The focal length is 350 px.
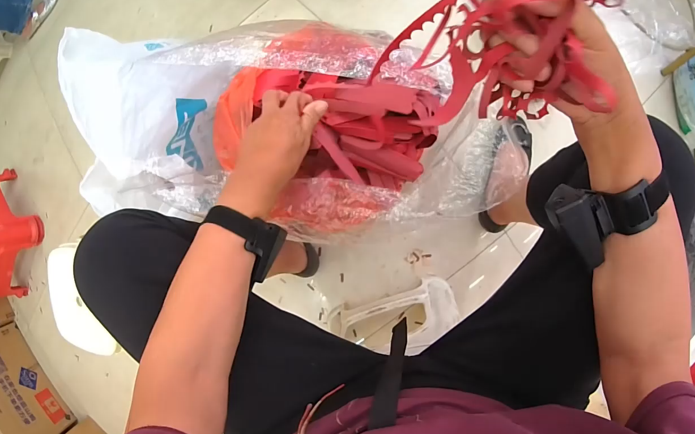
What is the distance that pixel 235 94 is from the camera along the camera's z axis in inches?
19.03

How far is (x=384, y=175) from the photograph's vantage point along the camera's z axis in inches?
19.46

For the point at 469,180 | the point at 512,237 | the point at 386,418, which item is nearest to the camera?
the point at 386,418

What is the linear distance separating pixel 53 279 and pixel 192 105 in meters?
0.496

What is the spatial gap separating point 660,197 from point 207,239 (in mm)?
398

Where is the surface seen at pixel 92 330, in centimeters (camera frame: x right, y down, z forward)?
(-53.1, 22.0, 55.2)

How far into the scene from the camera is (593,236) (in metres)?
0.225

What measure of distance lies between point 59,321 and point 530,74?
913 mm

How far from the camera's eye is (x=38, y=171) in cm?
84.6

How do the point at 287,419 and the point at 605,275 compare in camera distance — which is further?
the point at 287,419

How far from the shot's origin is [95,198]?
42.2cm

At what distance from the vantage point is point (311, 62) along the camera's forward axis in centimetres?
33.9

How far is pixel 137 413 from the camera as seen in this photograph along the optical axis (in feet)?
0.686

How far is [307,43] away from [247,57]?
6.6 cm

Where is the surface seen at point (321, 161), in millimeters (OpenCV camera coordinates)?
(-35, -75, 467)

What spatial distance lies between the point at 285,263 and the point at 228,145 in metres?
0.271

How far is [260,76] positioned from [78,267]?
1.156 ft

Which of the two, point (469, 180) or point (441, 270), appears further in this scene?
point (441, 270)

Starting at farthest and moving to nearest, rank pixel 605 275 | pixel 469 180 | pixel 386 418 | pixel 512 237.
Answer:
pixel 512 237 > pixel 469 180 > pixel 386 418 > pixel 605 275

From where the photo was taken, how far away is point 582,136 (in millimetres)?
222

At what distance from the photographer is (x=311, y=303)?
783 mm

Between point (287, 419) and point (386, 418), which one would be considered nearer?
point (386, 418)

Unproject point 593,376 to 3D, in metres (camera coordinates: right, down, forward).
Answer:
(0.254, 0.152, 0.261)
